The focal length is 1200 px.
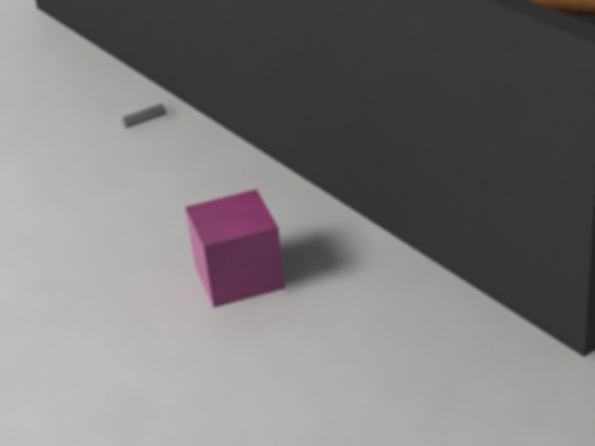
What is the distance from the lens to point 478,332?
0.616m

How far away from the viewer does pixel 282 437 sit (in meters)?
0.567

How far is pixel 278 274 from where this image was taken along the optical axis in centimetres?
65.4

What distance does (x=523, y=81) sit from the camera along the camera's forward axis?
547 millimetres

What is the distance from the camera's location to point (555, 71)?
0.527 metres

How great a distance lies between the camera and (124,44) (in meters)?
0.891

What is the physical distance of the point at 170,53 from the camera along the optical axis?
2.742 ft

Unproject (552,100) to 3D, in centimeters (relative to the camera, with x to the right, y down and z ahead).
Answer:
(11.4, -5.5, 53.7)

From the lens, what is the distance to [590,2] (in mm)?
801

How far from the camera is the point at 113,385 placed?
1.994 feet
